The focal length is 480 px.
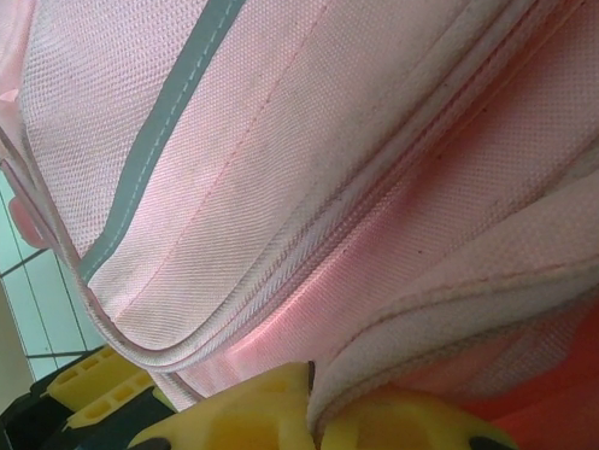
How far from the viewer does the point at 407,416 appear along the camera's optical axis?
0.228ft

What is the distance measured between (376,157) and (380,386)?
0.043 m

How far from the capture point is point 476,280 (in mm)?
71

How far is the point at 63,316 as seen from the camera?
443 millimetres

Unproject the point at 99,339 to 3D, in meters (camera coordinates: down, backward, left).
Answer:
(0.093, -0.390, 0.162)

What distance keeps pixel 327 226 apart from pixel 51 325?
0.459 m

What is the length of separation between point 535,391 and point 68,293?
413 mm

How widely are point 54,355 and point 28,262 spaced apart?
0.099 meters

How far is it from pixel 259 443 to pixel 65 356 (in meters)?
0.462

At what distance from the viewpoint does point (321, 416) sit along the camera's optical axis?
0.068m

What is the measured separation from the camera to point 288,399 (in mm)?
74

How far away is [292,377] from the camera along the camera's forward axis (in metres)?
0.082

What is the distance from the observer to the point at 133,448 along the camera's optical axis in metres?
0.063

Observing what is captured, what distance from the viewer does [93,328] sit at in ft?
1.298

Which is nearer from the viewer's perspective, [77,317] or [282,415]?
[282,415]

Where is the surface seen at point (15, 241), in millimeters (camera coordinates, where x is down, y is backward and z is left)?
(17, -498, 296)

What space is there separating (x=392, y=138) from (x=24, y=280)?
1.700 feet

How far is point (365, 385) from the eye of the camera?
0.070m

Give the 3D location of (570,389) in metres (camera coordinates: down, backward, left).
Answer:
(0.031, -0.089, -0.051)
